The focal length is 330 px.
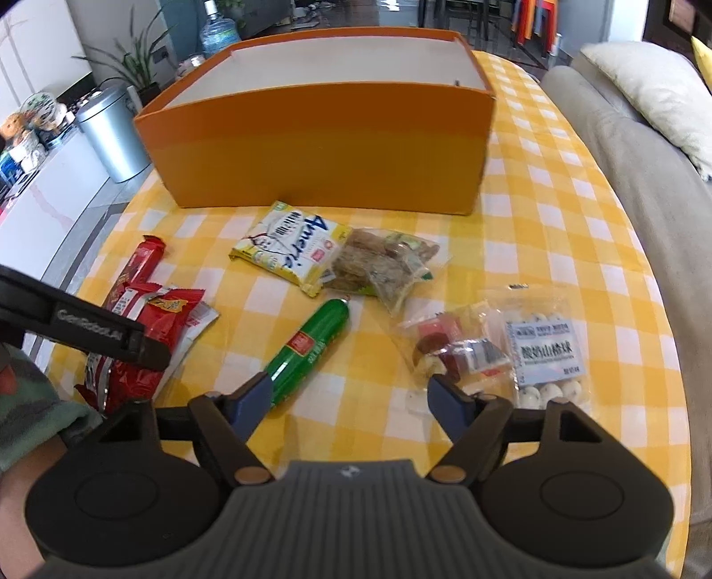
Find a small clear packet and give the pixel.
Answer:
(450, 348)

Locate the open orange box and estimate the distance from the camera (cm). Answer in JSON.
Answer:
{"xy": [321, 152], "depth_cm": 22.7}

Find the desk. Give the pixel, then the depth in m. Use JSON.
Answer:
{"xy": [556, 232], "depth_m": 0.241}

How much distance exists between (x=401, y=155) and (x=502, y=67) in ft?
1.607

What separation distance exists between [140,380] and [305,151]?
0.194m

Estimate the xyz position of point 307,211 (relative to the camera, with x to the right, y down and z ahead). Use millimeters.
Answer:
(-37, -75, 275)

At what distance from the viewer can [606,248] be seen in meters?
0.229

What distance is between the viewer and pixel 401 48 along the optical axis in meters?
0.300

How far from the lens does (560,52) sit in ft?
5.468

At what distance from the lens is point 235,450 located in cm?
6.4

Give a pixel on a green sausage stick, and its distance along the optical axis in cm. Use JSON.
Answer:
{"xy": [307, 352], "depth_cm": 18.7}

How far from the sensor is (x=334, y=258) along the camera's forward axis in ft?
0.689

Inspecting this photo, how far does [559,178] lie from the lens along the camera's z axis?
0.281 meters

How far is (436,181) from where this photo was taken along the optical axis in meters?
0.234

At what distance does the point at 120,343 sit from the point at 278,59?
0.379 meters

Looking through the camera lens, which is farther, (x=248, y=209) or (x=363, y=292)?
(x=248, y=209)

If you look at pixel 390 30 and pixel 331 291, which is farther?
pixel 390 30

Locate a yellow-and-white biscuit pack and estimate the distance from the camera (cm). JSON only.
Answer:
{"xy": [289, 250], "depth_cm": 23.7}

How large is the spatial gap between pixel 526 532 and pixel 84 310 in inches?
5.86

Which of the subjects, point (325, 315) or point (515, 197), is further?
point (515, 197)

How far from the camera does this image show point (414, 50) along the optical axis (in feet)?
0.982

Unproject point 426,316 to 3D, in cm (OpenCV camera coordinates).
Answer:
(4.8, 1.0, 21.0)
